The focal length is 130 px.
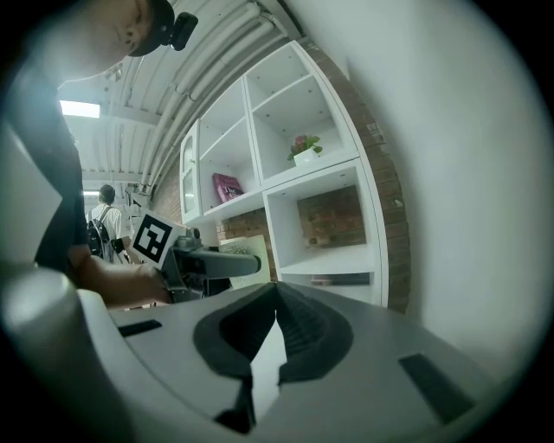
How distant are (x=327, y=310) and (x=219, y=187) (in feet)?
2.340

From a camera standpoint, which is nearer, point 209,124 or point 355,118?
point 355,118

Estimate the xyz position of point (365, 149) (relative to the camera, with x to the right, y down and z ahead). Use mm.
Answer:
(397, -315, 480)

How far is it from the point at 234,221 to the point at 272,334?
75.5cm

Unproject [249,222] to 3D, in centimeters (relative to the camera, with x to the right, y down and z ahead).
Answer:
(-18.1, 2.2, 85.4)

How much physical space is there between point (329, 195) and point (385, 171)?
27.2cm

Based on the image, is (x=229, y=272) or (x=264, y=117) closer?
(x=229, y=272)

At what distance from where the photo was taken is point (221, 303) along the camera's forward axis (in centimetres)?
6.8

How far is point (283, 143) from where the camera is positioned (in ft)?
1.810

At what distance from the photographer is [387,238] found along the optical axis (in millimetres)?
456

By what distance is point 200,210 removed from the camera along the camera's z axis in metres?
0.608

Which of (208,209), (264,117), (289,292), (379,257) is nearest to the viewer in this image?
(289,292)

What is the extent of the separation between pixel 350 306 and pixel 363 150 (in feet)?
1.029

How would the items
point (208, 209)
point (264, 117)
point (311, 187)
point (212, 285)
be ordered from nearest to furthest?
point (311, 187) → point (264, 117) → point (208, 209) → point (212, 285)

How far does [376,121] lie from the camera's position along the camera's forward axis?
424 mm

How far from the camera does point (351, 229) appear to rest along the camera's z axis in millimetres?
537

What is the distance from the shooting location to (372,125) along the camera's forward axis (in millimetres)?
447

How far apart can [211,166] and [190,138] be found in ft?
1.062

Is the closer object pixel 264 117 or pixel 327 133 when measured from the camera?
pixel 264 117

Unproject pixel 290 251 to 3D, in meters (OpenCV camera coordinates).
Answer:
(0.046, 0.110, 0.440)

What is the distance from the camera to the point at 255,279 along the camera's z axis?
173 millimetres

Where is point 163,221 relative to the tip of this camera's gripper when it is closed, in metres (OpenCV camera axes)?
(-0.142, -0.050, 0.033)

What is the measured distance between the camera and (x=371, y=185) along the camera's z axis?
24.2 centimetres

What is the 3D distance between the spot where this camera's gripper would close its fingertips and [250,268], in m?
0.061

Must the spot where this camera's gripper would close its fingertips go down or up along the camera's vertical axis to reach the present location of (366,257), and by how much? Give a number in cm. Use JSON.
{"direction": "down", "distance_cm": 4.9}

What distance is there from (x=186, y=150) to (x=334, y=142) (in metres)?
0.928

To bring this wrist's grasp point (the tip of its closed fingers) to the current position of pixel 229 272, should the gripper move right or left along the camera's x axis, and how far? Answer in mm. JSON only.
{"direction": "left", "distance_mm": 53}
